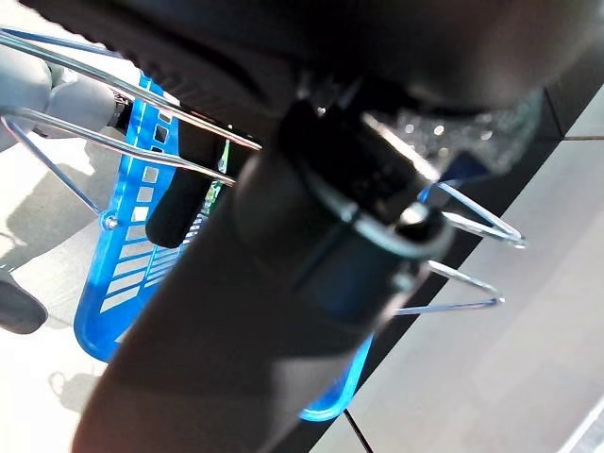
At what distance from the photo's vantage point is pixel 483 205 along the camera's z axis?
0.60 m

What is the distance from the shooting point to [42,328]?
51.6cm

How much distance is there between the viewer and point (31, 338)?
0.51 meters

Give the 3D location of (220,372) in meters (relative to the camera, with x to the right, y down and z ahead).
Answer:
(-0.016, 0.024, 0.054)

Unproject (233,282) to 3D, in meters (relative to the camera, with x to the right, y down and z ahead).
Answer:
(-0.013, 0.007, 0.053)

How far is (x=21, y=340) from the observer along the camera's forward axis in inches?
20.01

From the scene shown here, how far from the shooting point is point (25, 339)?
511 millimetres

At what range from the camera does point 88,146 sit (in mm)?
468

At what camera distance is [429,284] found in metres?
0.59

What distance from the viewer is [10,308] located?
0.47m

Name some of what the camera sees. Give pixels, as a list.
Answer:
- blue basket (117,275)
